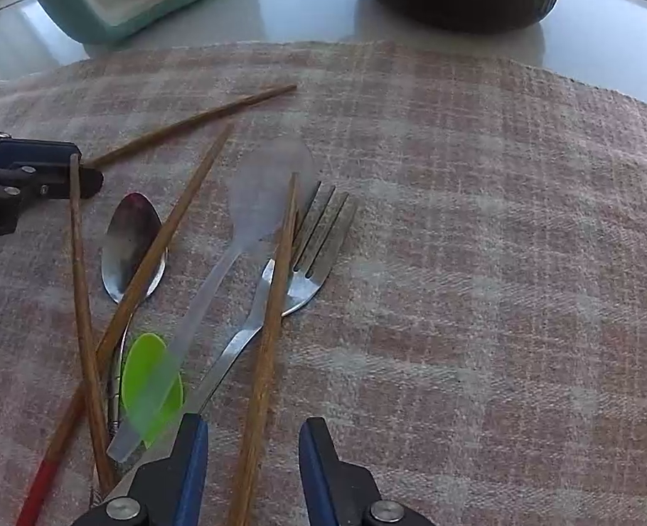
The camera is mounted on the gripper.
> From where the camera sits, does the spot at pixel column 117, row 297 lie nearer than the spot at pixel column 284, row 511? Write 1 for yes and 0 for no.
0
> Looking at this photo, what's the depth of the spot at pixel column 488, row 332 in inches?
6.3 inches.
> So is the spot at pixel column 395, row 374 further from the camera than 10 inches, would you say? Write 1 for yes and 0 for no.
0
> Find the depth of the spot at pixel column 127, row 371. (Unit: inches)
6.1 inches.
> Estimate how far from the lens the spot at pixel column 127, row 345 is. (Unit: inches)
6.7 inches.
> Estimate how far from the lens the spot at pixel column 296, row 368 is. (Unit: inches)
6.3 inches.
> How much is the distance from the spot at pixel column 284, row 511 to the spot at pixel column 296, row 368 in inches?
2.1 inches.
